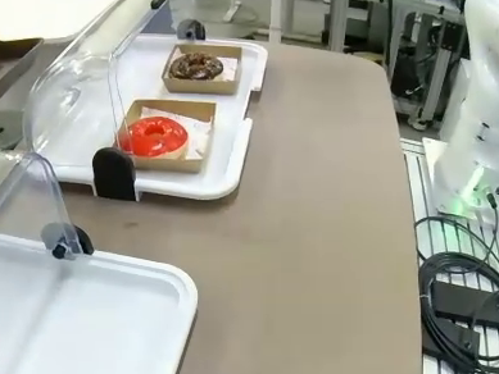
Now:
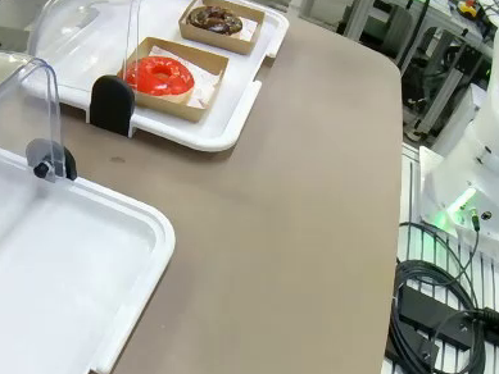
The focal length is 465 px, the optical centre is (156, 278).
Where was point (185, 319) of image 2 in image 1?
[221, 365]
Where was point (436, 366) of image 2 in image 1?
[481, 353]
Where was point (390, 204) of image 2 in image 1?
[402, 205]
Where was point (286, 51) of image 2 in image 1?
[271, 81]
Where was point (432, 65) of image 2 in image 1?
[421, 50]
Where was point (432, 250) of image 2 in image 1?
[455, 238]
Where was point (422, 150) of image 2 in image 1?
[425, 141]
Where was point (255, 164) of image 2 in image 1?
[262, 200]
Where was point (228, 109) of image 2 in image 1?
[226, 152]
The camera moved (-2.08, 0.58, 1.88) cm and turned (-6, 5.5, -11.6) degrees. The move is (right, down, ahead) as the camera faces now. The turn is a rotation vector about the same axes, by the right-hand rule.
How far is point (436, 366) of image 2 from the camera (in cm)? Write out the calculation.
Same point in image 1: (481, 353)
Lens distortion: too large to triangulate
Estimated depth ≈ 60.2 cm
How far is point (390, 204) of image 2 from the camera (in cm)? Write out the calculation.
Same point in image 1: (402, 205)
Lens distortion: too large to triangulate
Estimated depth ≈ 56.5 cm
